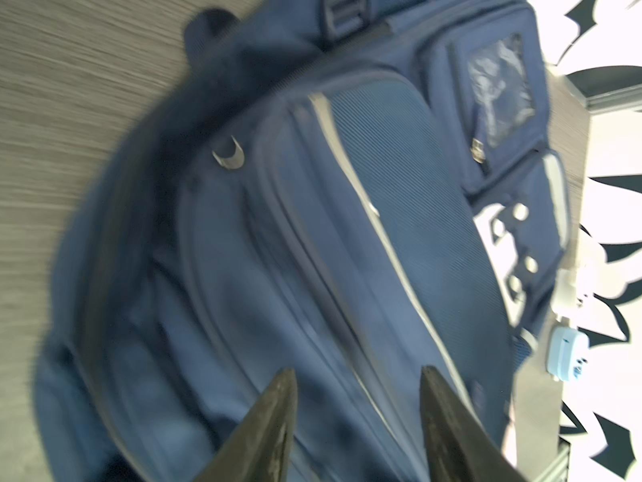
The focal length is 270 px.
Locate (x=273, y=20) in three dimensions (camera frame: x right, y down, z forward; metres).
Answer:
(-0.029, -0.132, 0.174)

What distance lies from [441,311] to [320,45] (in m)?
0.179

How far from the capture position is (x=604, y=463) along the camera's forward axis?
1.708 feet

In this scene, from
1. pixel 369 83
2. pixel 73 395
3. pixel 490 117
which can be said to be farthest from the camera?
pixel 490 117

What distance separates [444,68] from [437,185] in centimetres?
10.7

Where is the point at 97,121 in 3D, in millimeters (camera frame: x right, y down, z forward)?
(-120, -61, 162)

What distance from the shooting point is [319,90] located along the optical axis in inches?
4.99

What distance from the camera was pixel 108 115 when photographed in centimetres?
16.3

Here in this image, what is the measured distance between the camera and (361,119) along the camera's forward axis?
132 millimetres

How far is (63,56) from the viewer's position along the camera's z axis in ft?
0.504

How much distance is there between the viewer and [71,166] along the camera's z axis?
15.9 centimetres

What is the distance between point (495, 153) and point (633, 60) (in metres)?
0.484

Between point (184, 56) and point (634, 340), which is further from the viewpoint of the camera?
point (634, 340)

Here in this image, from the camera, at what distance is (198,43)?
178mm

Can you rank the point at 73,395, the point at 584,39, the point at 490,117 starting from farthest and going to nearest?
the point at 584,39
the point at 490,117
the point at 73,395

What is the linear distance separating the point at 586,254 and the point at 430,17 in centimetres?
67.8

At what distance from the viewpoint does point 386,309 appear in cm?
12.8

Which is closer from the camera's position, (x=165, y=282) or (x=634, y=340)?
(x=165, y=282)

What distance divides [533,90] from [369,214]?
11.09 inches

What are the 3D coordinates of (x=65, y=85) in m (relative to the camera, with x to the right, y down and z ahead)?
(-0.130, -0.075, 0.155)

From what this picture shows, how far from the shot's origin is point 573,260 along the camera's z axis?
1.713ft

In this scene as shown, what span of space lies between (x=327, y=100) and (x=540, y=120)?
0.294m

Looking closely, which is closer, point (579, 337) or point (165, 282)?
point (165, 282)
